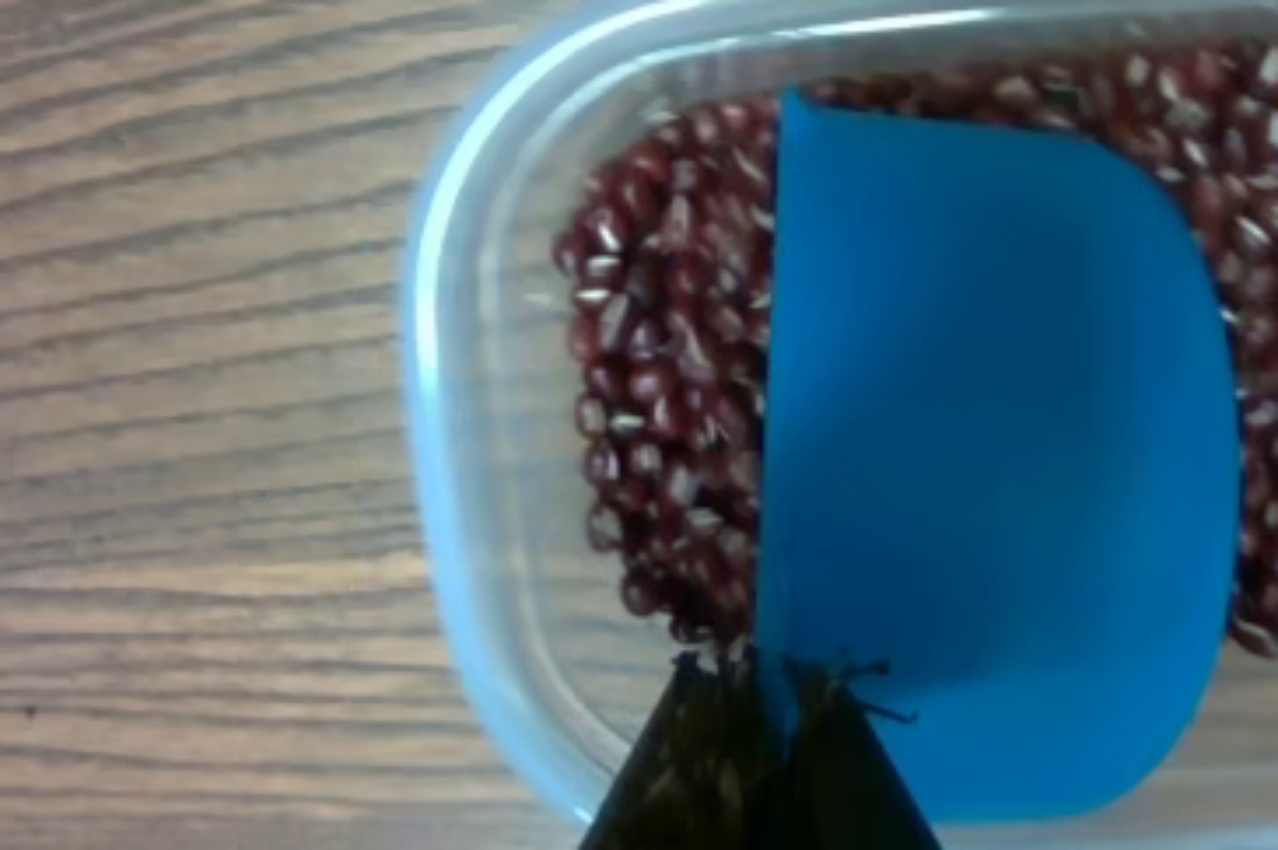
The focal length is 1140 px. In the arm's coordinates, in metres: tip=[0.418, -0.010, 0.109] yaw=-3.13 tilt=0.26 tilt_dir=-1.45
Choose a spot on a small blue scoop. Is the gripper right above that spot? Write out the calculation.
Small blue scoop: pixel (1003, 445)
Where the gripper would land: (810, 399)
Error right in the image ≈ 0.020 m
Error up in the image ≈ 0.019 m, after correcting for the viewing angle (in raw pixels, the point is below the landing spot)
Image right, in the arm's axes = (cos(yaw), sin(yaw)) = (cos(-3.13), sin(-3.13)) = (-1.000, -0.012)
Image up, in the arm's axes = (-sin(yaw), cos(yaw)) = (0.012, -1.000)
Move = error right * image right + error up * image up = 0.020 * (-1.000, -0.012) + 0.019 * (0.012, -1.000) = (-0.020, -0.019) m
Target = tip + move = (0.418, -0.010) + (-0.020, -0.019) = (0.398, -0.029) m
Distance to move = sqrt((-0.020)^2 + (-0.019)^2) = 0.028 m
Lined up (within 0.02 m)? 0.028 >= 0.02, so no
